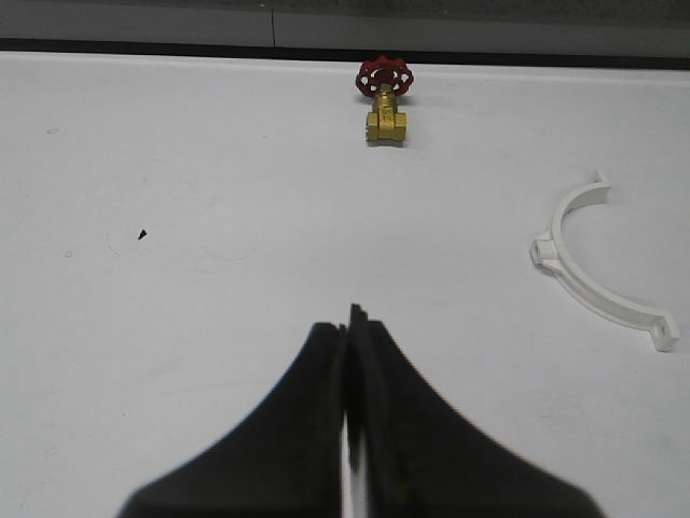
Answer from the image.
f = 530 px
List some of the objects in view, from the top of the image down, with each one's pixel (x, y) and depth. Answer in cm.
1. brass valve: [384, 79]; 47.9 cm
2. white curved plastic part: [549, 250]; 38.6 cm

